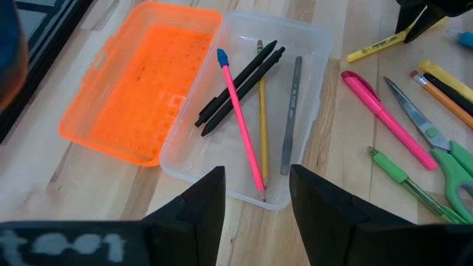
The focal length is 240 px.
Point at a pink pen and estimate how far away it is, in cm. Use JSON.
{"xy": [383, 118], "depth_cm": 25.8}
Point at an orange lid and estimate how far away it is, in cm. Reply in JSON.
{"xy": [140, 89], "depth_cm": 31.1}
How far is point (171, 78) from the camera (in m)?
0.312
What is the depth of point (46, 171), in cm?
28.5
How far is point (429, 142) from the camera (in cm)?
24.6
